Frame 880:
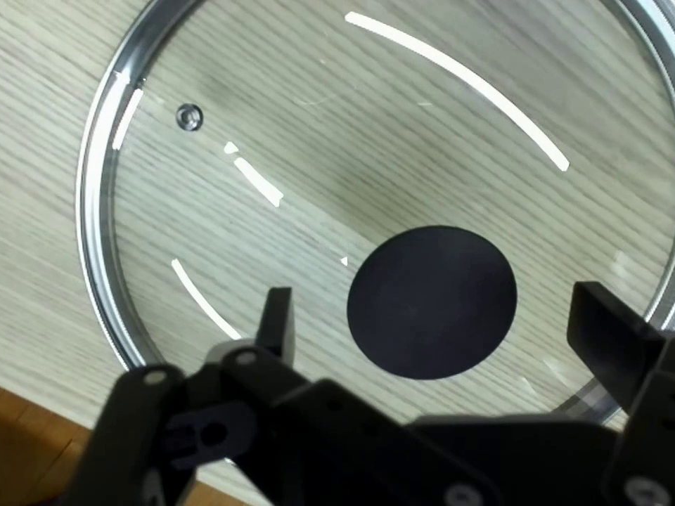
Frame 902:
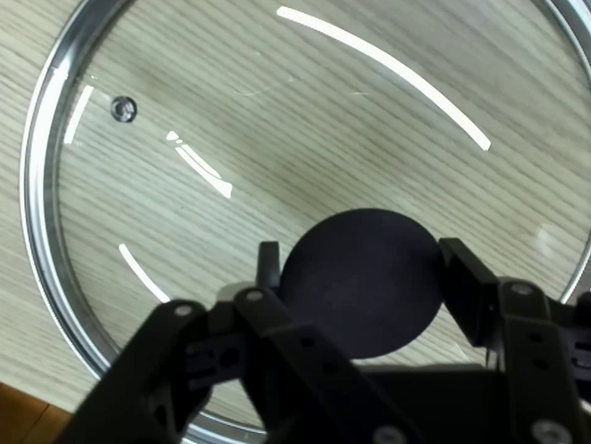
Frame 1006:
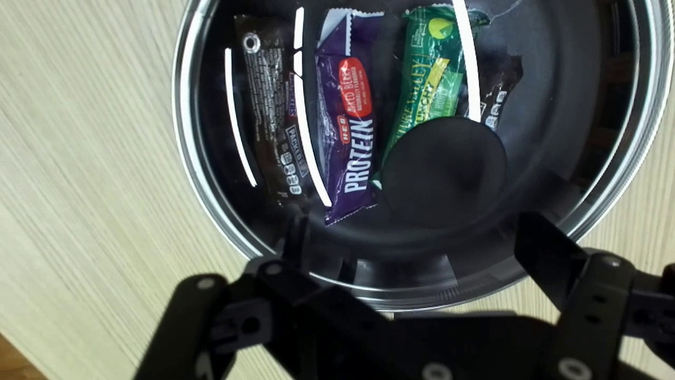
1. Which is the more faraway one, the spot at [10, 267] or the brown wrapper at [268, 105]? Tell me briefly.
Probably the spot at [10, 267].
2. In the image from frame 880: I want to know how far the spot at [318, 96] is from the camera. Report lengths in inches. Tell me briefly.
Somewhere near 8.5 in.
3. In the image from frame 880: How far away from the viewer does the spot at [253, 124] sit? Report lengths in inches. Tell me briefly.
Around 8.6 in.
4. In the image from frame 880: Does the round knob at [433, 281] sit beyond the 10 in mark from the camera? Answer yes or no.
No
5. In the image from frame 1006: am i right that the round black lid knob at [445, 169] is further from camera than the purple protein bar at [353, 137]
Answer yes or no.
No
